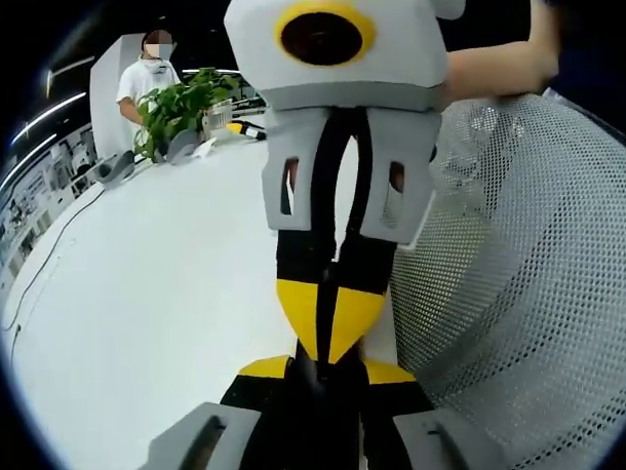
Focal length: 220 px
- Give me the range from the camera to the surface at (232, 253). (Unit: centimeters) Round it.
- About 20 centimeters from the camera.
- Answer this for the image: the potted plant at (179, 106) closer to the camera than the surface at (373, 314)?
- no
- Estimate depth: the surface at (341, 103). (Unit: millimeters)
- Roughly 81 millimeters.
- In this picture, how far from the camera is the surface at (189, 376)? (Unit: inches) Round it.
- It's 4 inches away.
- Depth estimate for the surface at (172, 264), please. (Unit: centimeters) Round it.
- Maybe 19 centimeters.
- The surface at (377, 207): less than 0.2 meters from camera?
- yes
